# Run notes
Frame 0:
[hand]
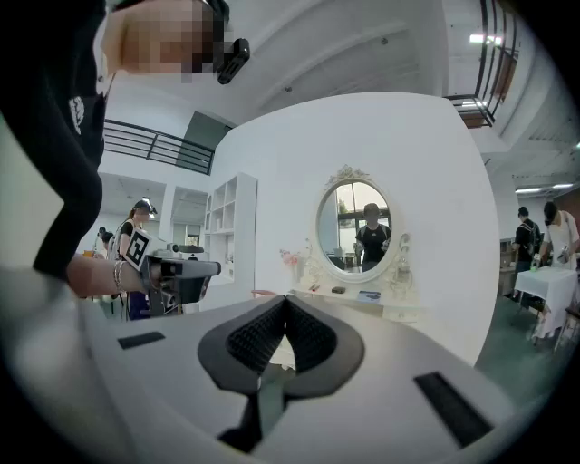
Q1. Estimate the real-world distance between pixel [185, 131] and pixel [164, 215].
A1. 88 inches

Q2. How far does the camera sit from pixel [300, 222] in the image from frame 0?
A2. 43 inches

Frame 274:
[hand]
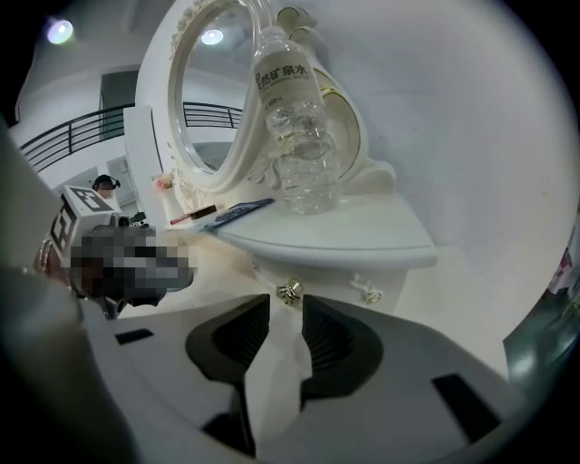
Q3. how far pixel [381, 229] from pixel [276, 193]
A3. 8 inches

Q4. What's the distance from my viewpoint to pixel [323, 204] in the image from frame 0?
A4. 37 inches

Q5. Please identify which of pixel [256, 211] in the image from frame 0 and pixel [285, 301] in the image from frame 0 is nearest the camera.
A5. pixel [285, 301] in the image from frame 0

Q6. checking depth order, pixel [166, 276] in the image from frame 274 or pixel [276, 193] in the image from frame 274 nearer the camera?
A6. pixel [166, 276] in the image from frame 274

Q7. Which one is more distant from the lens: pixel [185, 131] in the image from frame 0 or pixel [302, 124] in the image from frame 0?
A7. pixel [185, 131] in the image from frame 0

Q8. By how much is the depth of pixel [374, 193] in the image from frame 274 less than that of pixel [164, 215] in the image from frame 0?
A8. 80 inches

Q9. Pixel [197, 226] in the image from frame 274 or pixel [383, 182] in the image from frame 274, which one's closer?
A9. pixel [383, 182] in the image from frame 274

